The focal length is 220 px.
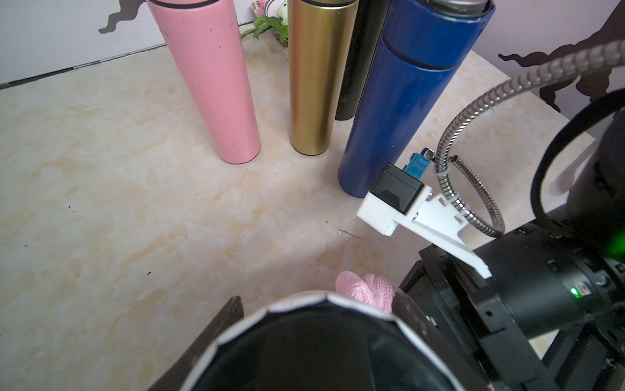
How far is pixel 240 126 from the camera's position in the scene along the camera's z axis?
0.872ft

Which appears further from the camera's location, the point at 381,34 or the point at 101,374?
the point at 101,374

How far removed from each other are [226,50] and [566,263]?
280 millimetres

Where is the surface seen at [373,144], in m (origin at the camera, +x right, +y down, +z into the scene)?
(0.060, -0.041, 0.223)

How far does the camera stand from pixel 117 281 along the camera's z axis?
0.787 feet

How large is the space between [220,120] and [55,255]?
0.766 feet

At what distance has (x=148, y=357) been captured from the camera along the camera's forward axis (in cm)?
21.4

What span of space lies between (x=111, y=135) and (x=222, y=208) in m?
0.206

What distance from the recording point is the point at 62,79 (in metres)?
0.361

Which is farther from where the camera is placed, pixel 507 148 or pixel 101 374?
pixel 507 148

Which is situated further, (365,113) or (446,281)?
(365,113)

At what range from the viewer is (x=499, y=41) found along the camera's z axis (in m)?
0.539

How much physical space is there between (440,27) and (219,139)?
0.809 feet

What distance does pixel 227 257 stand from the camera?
0.863 feet

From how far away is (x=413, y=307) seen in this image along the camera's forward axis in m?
0.079

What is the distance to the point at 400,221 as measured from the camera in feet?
0.521

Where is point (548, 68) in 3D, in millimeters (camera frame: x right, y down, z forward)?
(106, -50, 98)

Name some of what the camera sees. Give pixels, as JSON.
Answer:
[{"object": "dark lid", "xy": [304, 342]}]
